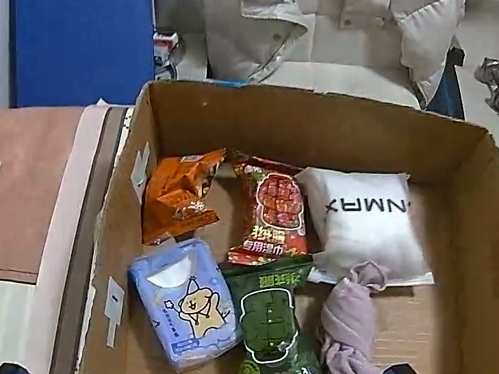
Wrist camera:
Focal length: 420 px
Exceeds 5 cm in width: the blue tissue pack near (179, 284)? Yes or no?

Yes

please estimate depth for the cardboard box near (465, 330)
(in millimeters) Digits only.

345

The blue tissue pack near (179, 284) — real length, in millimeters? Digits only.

100

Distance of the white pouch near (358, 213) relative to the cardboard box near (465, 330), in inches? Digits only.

6.5

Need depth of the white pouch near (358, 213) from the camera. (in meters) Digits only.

0.341

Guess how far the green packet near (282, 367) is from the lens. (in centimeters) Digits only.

30.4

